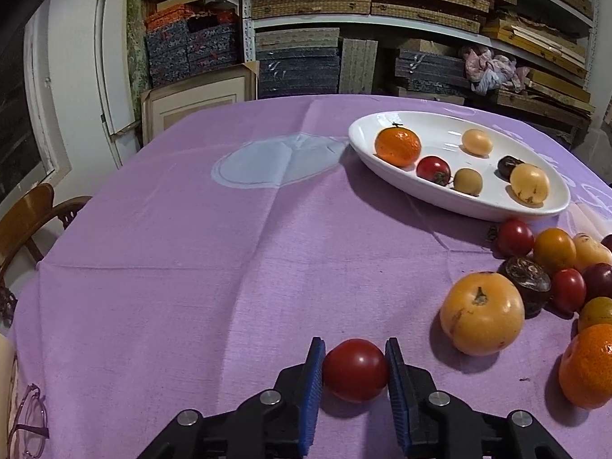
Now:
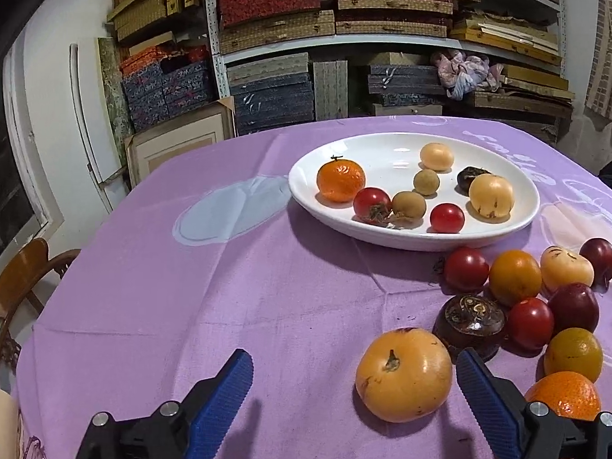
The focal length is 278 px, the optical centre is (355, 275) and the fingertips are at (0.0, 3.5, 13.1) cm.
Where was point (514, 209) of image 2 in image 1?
[547, 199]
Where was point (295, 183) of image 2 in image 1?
[357, 141]
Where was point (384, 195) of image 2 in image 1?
[446, 165]
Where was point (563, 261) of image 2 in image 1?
[591, 245]
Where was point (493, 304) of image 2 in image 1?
[541, 269]
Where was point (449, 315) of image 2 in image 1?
[510, 271]
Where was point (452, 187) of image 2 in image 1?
[492, 171]
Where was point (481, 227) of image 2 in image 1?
[523, 207]
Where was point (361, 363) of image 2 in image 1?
[448, 299]
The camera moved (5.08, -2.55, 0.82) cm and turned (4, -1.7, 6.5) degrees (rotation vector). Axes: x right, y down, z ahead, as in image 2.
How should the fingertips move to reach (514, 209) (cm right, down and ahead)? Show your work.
In image 1: (547, 199)
Lens distortion: too large to triangulate
Depth by eye ≈ 23.3 cm
Right of the camera ≈ 15.4 cm
Down from the camera ≈ -6.4 cm
From the fingertips = (right, down, depth) − fingertips = (15.4, -6.4, 23.3) − (0.0, 3.5, 13.1) = (15.4, -9.9, 10.2) cm
Would the fingertips close on that exact spot? no
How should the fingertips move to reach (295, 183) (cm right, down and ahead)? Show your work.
In image 1: (357, 141)
Lens distortion: small
With the camera's turn undone = (357, 141) rotated by (-4, 1.7, -6.5) degrees = (351, 164)
Shift in x = 351 − 295 = 56 px
Pixels from centre = 351 − 355 = -4 px
Depth = (focal length × move right − pixels from centre × move ahead) ÷ shift = (278 × 5.08 − (-4) × 0.82) ÷ 56 = (1412.24 − (-3.28)) ÷ 56 = 1415.52 ÷ 56 = 25.3 cm
Right of the camera ≈ -5.8 cm
Down from the camera ≈ -8.8 cm
From the fingertips = (right, down, depth) − fingertips = (-5.8, -8.8, 25.3) − (0.0, 3.5, 13.1) = (-5.8, -12.3, 12.2) cm
Would the fingertips close on that exact spot? no
